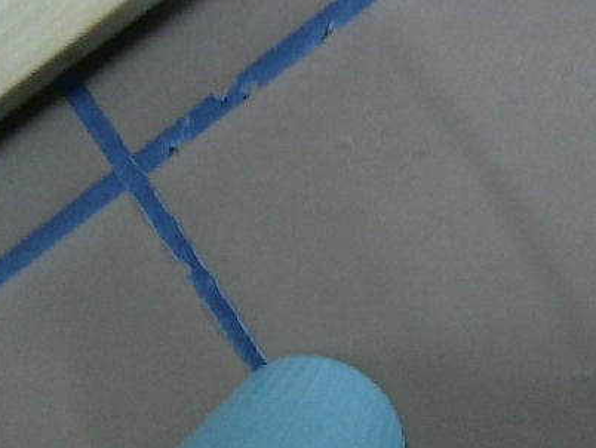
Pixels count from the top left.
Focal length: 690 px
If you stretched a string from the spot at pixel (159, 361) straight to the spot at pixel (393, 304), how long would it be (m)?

0.101 meters

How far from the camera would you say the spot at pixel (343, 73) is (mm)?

262 millimeters

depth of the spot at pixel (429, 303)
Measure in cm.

26.4 centimeters

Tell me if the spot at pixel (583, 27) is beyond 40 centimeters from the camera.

Nope

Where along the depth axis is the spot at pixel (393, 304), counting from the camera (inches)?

10.5 inches

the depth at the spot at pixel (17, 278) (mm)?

299 millimeters

